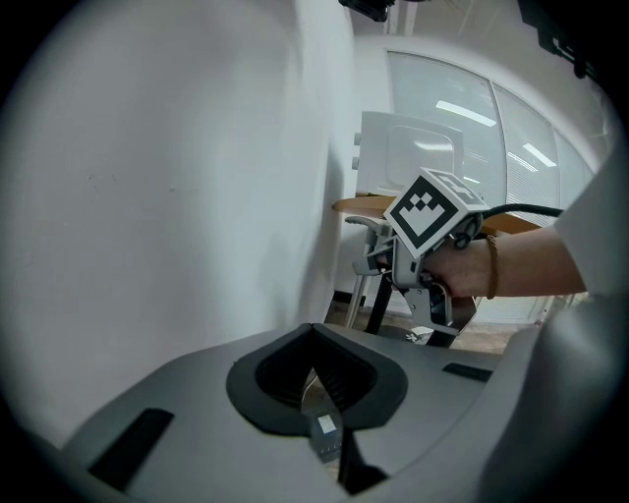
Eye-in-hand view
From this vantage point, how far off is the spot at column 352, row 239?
Roughly 39.6 inches.
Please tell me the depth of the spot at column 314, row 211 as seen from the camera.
Roughly 14.2 inches.
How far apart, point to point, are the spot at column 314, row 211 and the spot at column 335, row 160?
Roughly 10.9 inches.
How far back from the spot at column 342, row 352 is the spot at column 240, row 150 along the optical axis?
Roughly 1.3 inches.
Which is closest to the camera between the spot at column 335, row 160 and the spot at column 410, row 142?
The spot at column 410, row 142.
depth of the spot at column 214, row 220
Roughly 3.8 inches.
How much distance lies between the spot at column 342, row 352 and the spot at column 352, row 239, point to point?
Roughly 38.5 inches.
